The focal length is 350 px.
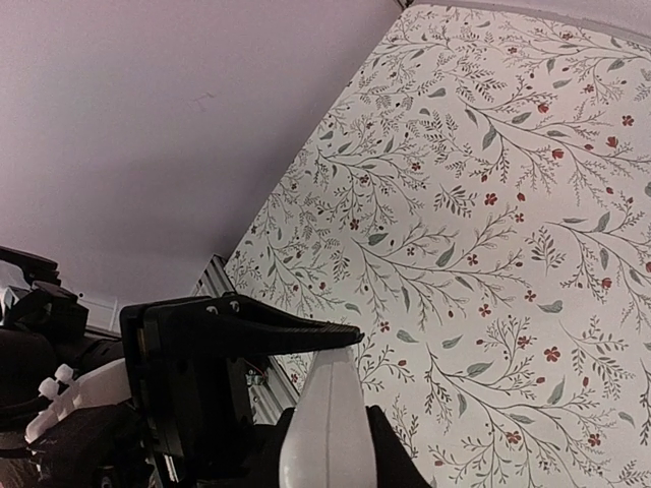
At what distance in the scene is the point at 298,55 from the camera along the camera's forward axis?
0.618 meters

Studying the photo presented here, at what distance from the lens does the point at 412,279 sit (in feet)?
1.421

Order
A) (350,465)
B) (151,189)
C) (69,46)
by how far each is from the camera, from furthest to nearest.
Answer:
(151,189) > (69,46) > (350,465)

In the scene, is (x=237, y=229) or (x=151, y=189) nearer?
(x=151, y=189)

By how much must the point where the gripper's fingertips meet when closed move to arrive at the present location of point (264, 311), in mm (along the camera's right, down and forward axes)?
(-32, -18, 77)

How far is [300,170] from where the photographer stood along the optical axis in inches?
25.78

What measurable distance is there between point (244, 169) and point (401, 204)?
0.358 meters

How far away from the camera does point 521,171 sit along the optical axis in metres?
0.375

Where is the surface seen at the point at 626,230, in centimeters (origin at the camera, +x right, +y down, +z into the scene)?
(31.6, -1.3, 27.3)

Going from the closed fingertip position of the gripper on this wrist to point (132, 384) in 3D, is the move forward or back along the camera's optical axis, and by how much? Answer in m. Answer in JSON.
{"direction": "forward", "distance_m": 0.037}

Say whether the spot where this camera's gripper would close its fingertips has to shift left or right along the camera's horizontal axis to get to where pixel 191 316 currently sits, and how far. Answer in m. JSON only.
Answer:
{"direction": "left", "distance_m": 0.055}

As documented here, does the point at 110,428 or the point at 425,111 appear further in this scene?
the point at 425,111

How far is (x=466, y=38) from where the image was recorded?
490 millimetres

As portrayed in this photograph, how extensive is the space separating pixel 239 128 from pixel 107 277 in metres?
0.420

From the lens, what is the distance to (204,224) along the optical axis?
0.706 m

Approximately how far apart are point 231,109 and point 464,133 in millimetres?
420

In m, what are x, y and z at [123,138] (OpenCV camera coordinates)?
(-0.361, -0.184, 0.525)

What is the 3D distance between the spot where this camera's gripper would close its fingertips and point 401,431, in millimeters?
341

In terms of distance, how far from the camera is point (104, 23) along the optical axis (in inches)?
15.85

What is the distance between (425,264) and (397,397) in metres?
0.169

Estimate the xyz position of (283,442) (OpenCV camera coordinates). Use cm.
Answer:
(-1.0, 4.7, 7.2)

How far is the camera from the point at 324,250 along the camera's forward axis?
547 mm

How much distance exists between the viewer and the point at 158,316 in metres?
0.132

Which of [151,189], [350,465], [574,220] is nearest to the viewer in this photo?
[350,465]

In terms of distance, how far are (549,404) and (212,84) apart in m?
0.690

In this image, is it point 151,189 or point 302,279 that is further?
point 151,189

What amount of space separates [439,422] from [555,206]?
27.9 centimetres
